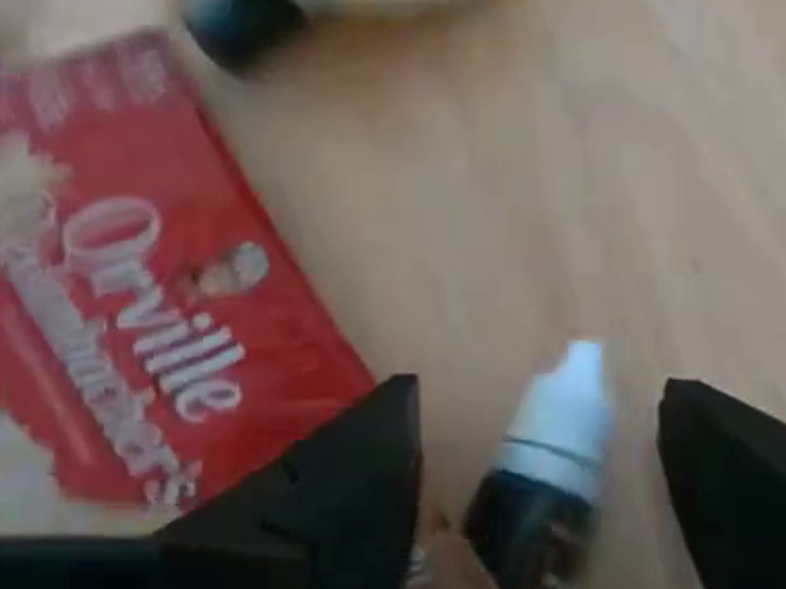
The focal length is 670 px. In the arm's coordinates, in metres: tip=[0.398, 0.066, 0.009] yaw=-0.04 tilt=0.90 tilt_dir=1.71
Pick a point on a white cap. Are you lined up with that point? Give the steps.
White cap: pixel (544, 453)
Going straight down, the gripper lands at: (539, 405)
Gap right in the image ≈ 0.000 m
Gap up in the image ≈ -0.009 m
Image right, in the arm's axes = (cos(yaw), sin(yaw)) = (cos(-0.04), sin(-0.04)) = (0.999, -0.040)
Image up, in the arm's axes = (-sin(yaw), cos(yaw)) = (0.040, 0.999)
Move = gap right × image right + gap up × image up = 0.000 × (0.999, -0.040) + (-0.009) × (0.040, 0.999) = (0.000, -0.009) m
New position = tip + move = (0.398, 0.066) + (0.000, -0.009) = (0.398, 0.057) m
Distance to move = √(0.000² + (-0.009)²) = 0.009 m
Lined up (within 0.02 m)? 0.009 < 0.02, so yes
